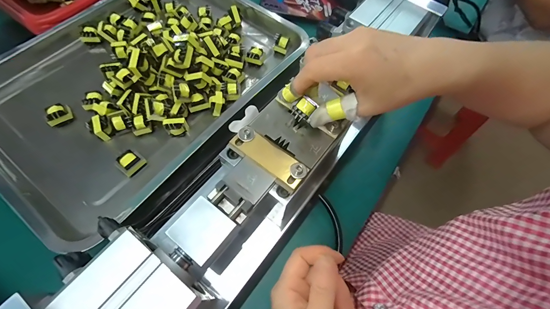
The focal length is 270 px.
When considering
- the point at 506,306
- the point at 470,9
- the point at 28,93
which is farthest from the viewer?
the point at 470,9

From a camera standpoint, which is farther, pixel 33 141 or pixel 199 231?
pixel 33 141

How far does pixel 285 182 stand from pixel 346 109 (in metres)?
0.084

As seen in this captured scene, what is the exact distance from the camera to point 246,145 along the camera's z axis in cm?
25.4

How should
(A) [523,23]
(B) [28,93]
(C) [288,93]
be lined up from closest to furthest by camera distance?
(C) [288,93], (B) [28,93], (A) [523,23]

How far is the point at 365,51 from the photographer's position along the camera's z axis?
0.654 ft

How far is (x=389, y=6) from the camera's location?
32.7cm

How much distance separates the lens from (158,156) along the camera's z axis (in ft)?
1.062

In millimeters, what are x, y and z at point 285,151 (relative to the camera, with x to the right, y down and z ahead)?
(10, -3, 256)

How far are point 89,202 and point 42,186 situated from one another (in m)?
0.059

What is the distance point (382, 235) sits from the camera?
423 mm

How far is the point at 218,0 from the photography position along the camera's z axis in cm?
43.6

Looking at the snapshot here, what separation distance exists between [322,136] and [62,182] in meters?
0.286

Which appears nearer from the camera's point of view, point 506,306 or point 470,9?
point 506,306

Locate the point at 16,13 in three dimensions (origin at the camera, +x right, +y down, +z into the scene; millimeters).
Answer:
(-369, -202, 387)

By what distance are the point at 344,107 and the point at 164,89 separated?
22.4 centimetres

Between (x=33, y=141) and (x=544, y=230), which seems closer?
(x=544, y=230)

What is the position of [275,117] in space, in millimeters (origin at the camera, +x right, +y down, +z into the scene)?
(0, -37, 274)

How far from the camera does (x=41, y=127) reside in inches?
13.02

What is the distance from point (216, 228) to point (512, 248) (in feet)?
0.717

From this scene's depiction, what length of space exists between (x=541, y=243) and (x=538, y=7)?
2.589 feet

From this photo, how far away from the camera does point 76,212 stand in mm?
271

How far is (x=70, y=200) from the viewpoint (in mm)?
282
